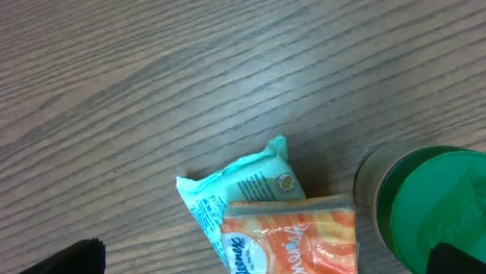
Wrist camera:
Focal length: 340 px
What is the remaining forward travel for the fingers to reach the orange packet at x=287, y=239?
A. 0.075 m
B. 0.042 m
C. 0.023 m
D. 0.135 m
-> A
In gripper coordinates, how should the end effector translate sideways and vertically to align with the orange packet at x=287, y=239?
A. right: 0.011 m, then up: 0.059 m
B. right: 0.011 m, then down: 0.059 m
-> B
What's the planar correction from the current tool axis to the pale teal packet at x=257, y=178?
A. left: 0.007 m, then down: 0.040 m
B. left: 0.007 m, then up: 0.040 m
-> A
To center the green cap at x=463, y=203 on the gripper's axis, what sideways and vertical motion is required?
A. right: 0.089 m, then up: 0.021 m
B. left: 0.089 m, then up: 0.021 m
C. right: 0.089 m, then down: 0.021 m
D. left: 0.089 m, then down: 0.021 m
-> C
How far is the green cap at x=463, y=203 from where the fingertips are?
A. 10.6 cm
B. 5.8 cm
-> A
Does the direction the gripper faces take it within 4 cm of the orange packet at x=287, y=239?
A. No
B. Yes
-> A
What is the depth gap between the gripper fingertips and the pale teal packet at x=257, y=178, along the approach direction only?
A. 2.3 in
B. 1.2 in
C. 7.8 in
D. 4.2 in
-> D
